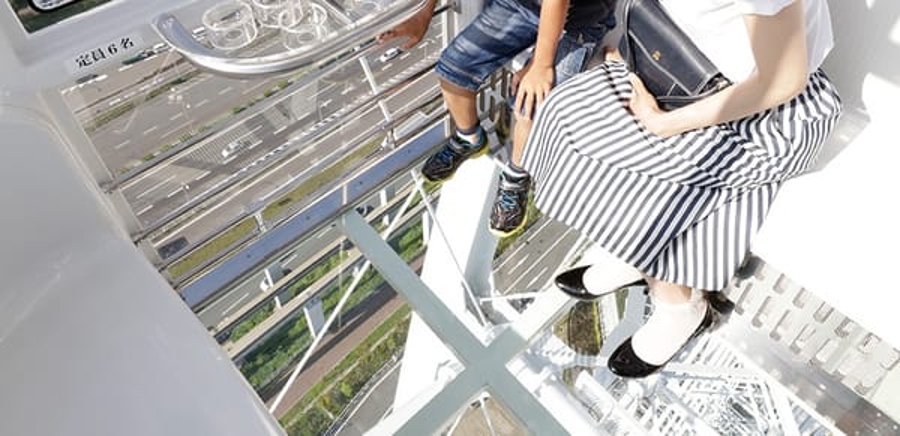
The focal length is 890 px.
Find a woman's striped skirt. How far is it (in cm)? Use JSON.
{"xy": [668, 176], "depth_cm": 148.1}
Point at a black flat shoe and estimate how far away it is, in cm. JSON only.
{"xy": [638, 364], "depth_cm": 174.6}
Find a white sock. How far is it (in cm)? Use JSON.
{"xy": [668, 328], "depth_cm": 169.8}
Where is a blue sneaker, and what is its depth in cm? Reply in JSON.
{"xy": [510, 206], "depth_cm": 182.2}
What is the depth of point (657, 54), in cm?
145.8
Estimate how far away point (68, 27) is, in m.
1.34
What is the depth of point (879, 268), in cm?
150.4
